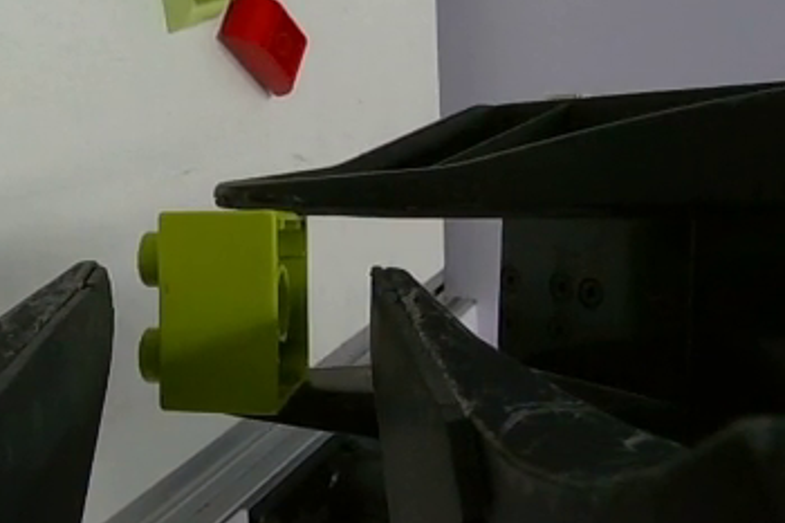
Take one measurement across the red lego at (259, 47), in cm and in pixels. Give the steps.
Actual size ≈ 4.0 cm
Edge pixels: (242, 65), (291, 15)
Apparent size = √((291 − 242)² + (65 − 15)²) = 70 px
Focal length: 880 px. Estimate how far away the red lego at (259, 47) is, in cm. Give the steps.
Depth = focal length × actual size ÷ apparent size = 880 × 4.0 ÷ 70 = 50.3 cm
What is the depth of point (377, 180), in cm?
15.7
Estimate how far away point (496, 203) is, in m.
0.153
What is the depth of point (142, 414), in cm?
44.6
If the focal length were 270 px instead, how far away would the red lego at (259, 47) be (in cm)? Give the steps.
Depth = focal length × actual size ÷ apparent size = 270 × 4.0 ÷ 70 = 15.4 cm
